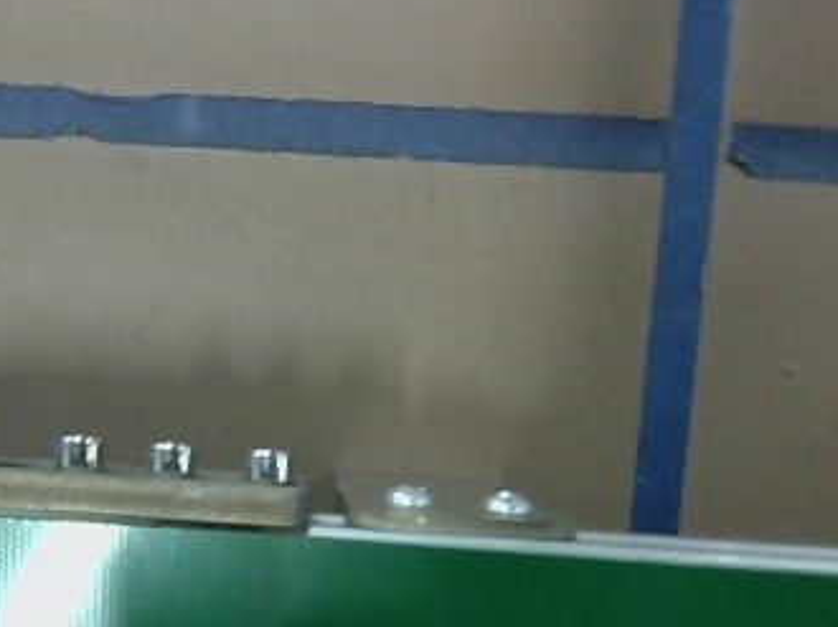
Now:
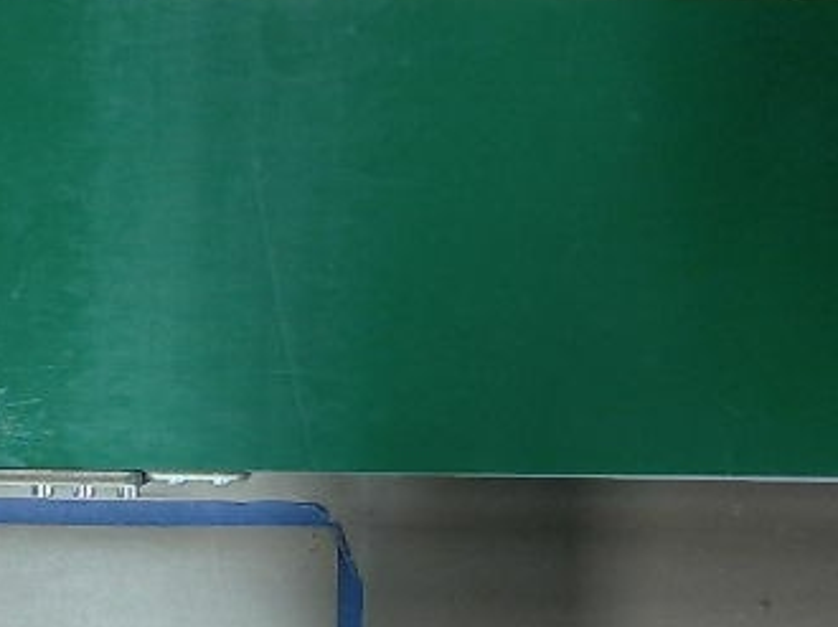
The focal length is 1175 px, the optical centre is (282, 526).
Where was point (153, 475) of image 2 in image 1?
out of view
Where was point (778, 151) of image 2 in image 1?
out of view
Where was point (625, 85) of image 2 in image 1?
out of view
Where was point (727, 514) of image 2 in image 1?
out of view
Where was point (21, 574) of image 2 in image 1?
out of view
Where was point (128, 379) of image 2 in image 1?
out of view
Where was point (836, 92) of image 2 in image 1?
out of view
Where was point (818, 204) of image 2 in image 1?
out of view
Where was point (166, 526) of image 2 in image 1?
out of view
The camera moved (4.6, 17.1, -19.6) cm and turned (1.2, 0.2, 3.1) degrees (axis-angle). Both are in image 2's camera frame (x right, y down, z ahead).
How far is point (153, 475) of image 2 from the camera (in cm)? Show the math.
Same point in image 1: out of view, so can't triangulate
Depth ≈ 38.5 cm
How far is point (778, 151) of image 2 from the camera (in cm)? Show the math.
Same point in image 1: out of view, so can't triangulate
Depth ≈ 37.1 cm
